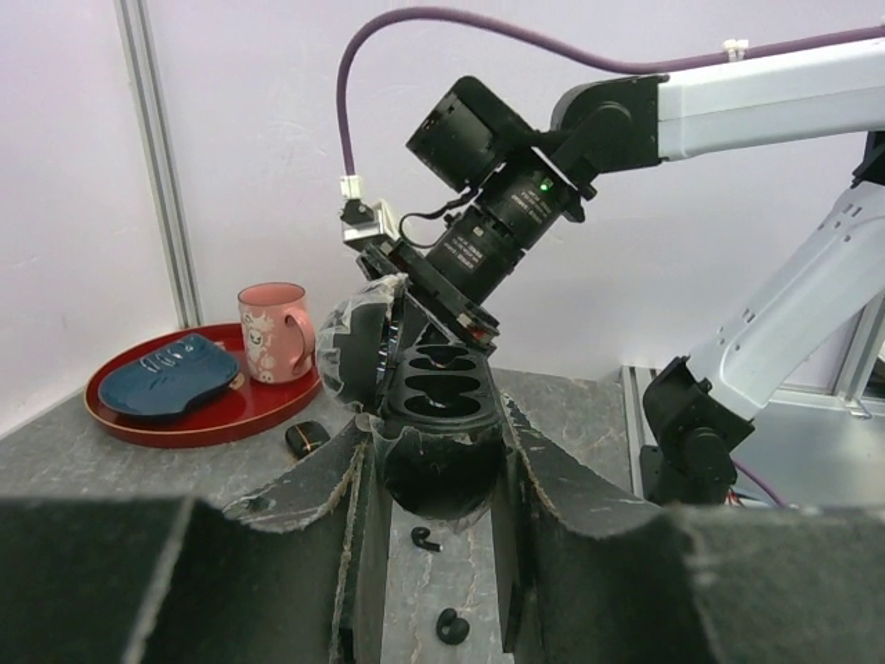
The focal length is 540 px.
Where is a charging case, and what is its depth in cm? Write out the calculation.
Position in the image: (307, 439)
Endpoints: (288, 448), (321, 425)
Span in the image = √((321 - 288)² + (448 - 425)²) = 40 px
Physical span ≈ 4.3 cm
Depth = focal length · physical span / span in the image = 540 · 4.3 / 40 = 58.0 cm
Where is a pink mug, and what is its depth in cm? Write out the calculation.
Position in the image: (274, 332)
Endpoints: (268, 282), (287, 381)
Span in the image = √((287 - 268)² + (381 - 282)²) = 101 px
Physical span ≈ 13.9 cm
Depth = focal length · physical span / span in the image = 540 · 13.9 / 101 = 74.3 cm
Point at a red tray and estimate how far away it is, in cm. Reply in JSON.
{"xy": [209, 419], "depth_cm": 65.2}
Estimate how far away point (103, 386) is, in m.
0.67
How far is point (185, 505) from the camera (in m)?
0.03
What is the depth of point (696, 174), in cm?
67.9
